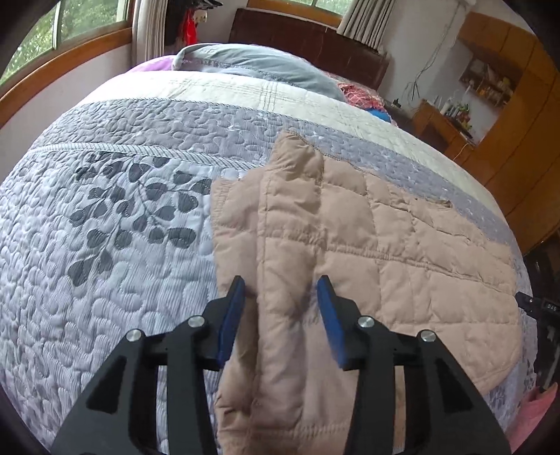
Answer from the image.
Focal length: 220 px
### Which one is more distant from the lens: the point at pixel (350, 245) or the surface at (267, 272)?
the point at pixel (350, 245)

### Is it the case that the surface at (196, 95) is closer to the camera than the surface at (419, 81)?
yes

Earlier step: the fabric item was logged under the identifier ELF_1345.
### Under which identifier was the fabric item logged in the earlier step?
The fabric item was logged under the identifier ELF_1345.

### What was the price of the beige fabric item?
The photo cannot show that.

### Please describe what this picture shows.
A beige piece of fabric lies partly folded on a bed with a grey patterned cover, with dark gripper fingers in the foreground and windows and wooden cabinets in the background.

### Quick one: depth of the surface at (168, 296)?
~5.8 inches

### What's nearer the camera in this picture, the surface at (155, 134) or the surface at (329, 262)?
the surface at (329, 262)

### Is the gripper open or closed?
It appears open.

